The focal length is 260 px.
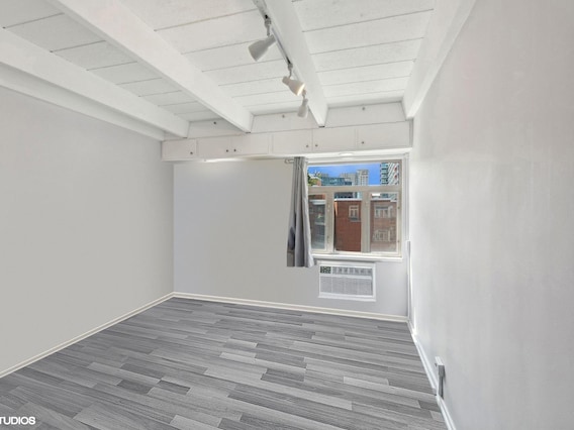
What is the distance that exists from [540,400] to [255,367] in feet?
6.26

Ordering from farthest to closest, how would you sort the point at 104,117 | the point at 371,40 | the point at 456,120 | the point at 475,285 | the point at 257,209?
the point at 257,209, the point at 104,117, the point at 371,40, the point at 456,120, the point at 475,285

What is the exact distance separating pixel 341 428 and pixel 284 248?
2.16 m

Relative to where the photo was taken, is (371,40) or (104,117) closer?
(371,40)

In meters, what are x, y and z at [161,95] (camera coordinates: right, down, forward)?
(-1.32, -1.25, 2.70)

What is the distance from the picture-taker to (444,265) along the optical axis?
70.2 inches

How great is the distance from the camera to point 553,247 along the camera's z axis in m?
0.77

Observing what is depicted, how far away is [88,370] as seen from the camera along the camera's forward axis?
2117 mm

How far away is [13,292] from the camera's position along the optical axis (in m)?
2.09

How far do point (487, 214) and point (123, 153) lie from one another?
351 centimetres

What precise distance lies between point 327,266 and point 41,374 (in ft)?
9.79

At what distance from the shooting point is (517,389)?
0.94 meters

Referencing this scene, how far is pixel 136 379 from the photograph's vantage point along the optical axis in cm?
204

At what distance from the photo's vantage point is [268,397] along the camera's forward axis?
1.89 metres

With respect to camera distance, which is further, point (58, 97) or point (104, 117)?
point (104, 117)

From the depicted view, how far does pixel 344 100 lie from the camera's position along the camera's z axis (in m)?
2.92

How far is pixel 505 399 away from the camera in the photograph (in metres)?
1.01

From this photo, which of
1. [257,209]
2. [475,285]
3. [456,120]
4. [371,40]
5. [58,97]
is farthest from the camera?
[257,209]

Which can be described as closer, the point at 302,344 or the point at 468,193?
the point at 468,193

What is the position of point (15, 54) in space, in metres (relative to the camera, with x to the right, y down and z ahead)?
(-1.85, -1.09, 1.71)

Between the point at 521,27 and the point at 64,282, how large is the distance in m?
3.59

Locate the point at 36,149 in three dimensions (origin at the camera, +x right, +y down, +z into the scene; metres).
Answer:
(-2.23, -0.58, 2.25)

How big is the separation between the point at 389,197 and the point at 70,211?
11.8ft
